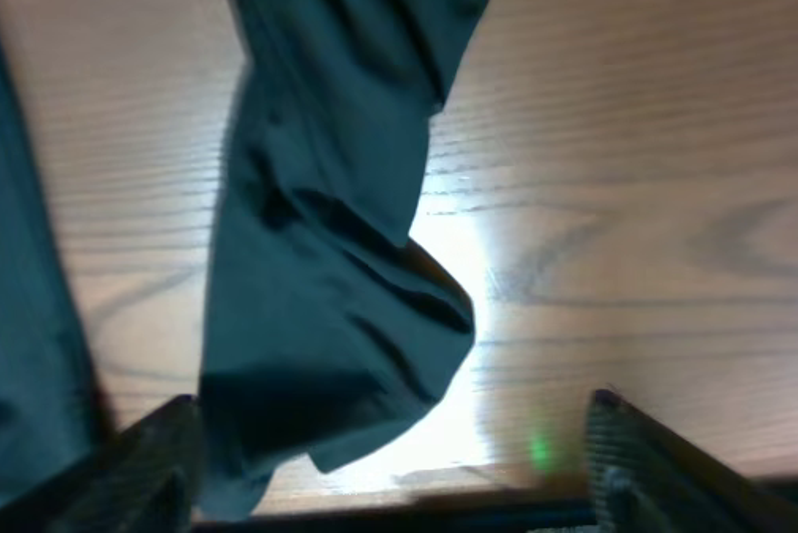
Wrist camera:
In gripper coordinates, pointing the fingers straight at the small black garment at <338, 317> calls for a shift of 1.0 inches left and 2.4 inches down.
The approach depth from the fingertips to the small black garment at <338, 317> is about 5.4 inches.
